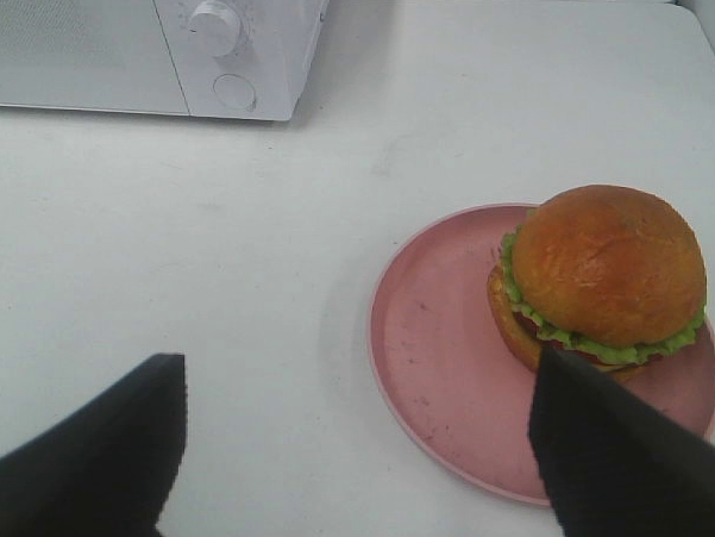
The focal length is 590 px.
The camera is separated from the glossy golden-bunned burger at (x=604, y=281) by 31.6 cm.
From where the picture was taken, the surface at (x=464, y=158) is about 50.8 cm away.
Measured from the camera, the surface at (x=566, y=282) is 32.4 cm away.
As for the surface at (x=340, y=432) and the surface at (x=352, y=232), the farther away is the surface at (x=352, y=232).
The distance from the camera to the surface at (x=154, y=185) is 50.1 cm.
